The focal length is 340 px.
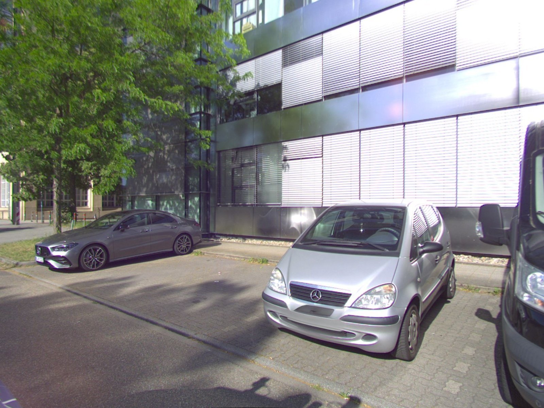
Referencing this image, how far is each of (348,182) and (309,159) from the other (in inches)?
60.3

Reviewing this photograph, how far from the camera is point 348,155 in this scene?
10.5 meters

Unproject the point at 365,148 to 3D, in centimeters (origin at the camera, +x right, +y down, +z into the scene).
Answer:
(274, -158, 1016)

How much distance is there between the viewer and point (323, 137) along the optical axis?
11.1 meters

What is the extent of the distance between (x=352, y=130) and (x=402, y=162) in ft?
5.83

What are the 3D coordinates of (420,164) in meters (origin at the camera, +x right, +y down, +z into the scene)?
(3.90, -1.03, 9.26)

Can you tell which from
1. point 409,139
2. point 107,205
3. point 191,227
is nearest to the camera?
point 409,139

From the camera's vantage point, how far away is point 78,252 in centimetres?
767

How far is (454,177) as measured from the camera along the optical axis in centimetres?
879

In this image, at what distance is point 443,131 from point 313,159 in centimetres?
378

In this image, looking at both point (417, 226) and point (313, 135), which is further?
point (313, 135)

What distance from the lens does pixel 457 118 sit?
344 inches

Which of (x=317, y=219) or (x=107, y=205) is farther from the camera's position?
(x=107, y=205)

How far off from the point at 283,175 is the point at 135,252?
5550 mm

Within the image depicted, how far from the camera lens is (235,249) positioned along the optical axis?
10562 millimetres

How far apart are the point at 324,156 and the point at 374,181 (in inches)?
71.8

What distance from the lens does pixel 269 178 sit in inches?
508

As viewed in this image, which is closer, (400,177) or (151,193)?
(400,177)

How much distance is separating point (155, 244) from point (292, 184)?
4903mm

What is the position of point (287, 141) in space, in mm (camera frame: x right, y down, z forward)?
(510, -2121, 11874)

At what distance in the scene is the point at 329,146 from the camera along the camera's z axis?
35.7ft

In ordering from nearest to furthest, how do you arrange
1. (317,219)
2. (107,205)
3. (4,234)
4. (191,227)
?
(317,219)
(191,227)
(4,234)
(107,205)

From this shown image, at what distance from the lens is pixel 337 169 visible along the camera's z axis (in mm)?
10713
